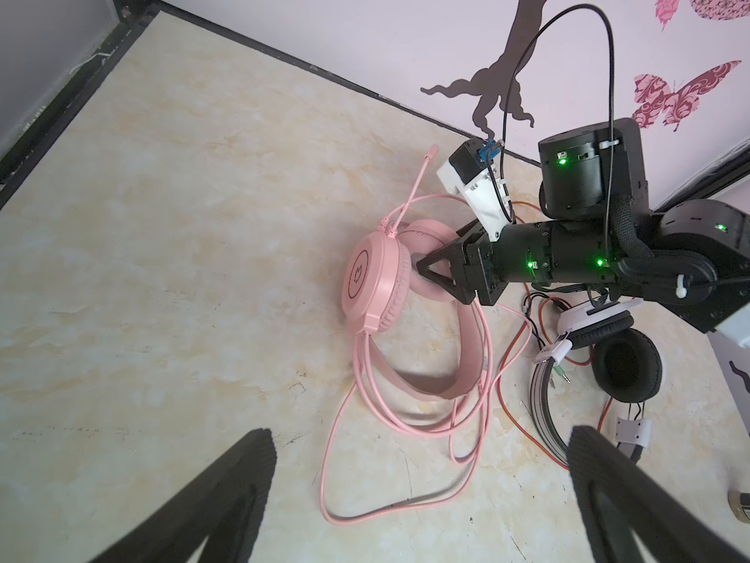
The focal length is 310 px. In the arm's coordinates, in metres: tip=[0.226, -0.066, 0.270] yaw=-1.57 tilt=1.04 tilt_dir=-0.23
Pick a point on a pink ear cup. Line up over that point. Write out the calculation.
Pink ear cup: at (424, 235)
Spot straight below the gripper: (317, 461)
Gap right in the image ≈ 0.081 m
Gap up in the image ≈ 0.216 m
Image right, in the arm's axes = (cos(yaw), sin(yaw)) = (cos(-1.57), sin(-1.57)) = (0.001, -1.000)
Image up, in the arm's axes = (-sin(yaw), cos(yaw)) = (1.000, 0.001)
Move = gap right · image right + gap up · image up = 0.081 · (0.001, -1.000) + 0.216 · (1.000, 0.001) = (0.216, -0.081) m
Goal = tip + move = (0.226, -0.066) + (0.216, -0.081) = (0.442, -0.147) m
Length of the move = √(0.216² + (-0.081)²) = 0.231 m
Lined up before the move (within 0.02 m)? 0.231 ≥ 0.02, so no
